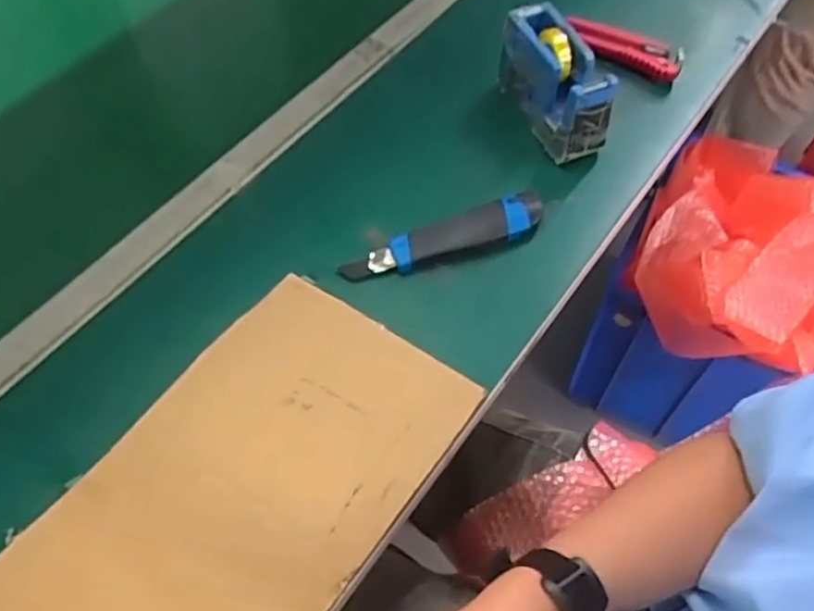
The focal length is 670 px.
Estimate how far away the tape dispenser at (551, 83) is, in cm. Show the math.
Edge pixels: (509, 11), (602, 146)
True size across the line of sight: about 15.6 cm
Size in the image = sqrt((602 - 509)^2 + (146 - 11)^2) = 164 px
Distance from the camera = focal length * true size / size in the image = 670 * 15.6 / 164 = 63.7 cm
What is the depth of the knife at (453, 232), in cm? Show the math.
Edge pixels: (338, 268), (543, 208)
True size across the line of sight: about 18.4 cm
Size in the image = sqrt((543 - 338)^2 + (268 - 208)^2) = 214 px
Distance from the camera = focal length * true size / size in the image = 670 * 18.4 / 214 = 57.6 cm
